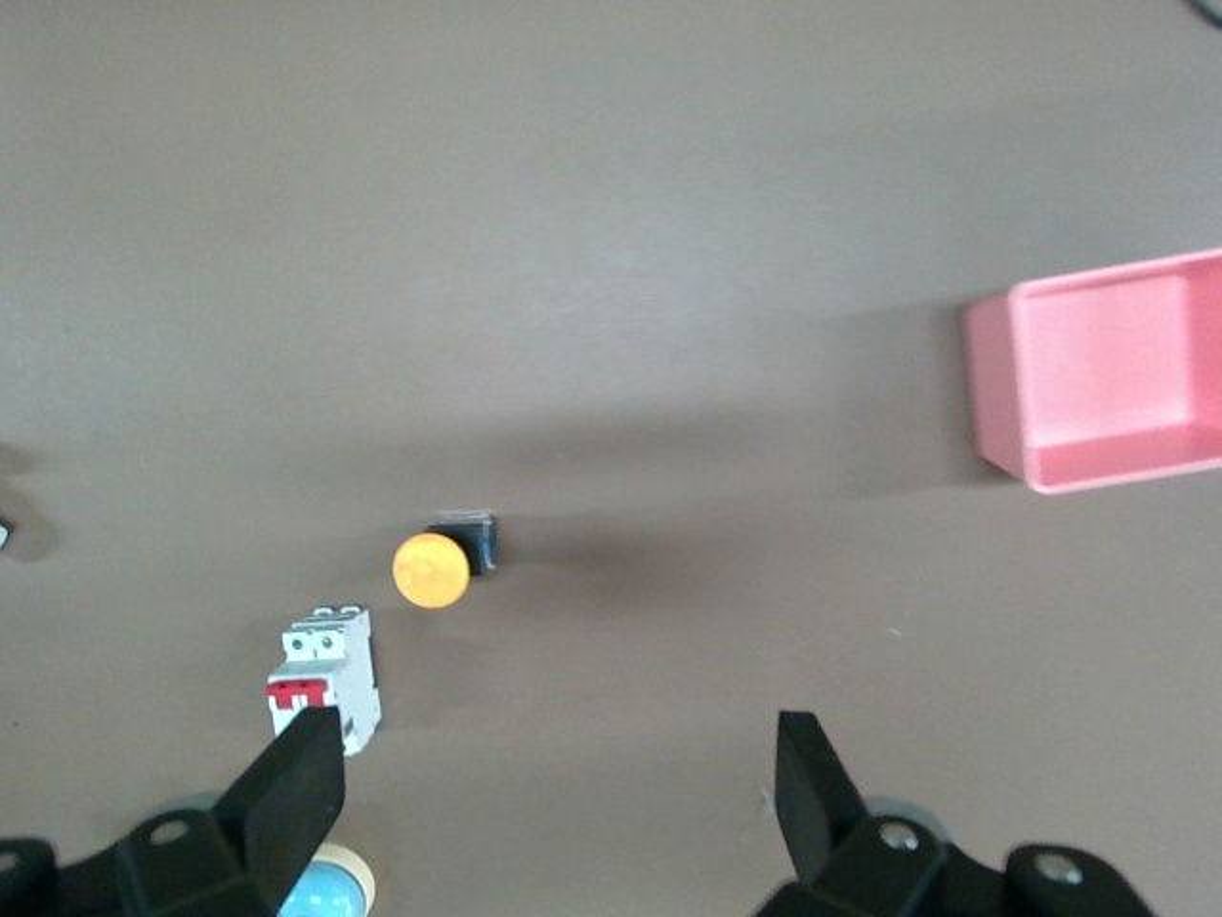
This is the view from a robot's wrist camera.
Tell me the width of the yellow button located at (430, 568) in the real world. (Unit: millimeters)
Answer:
I'd say 39 millimeters.
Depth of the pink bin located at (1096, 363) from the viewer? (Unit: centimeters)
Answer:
Somewhere near 44.0 centimeters.
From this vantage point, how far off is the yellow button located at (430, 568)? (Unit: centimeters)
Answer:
38.1 centimeters.
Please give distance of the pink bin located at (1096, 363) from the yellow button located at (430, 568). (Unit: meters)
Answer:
Close to 0.405 meters.
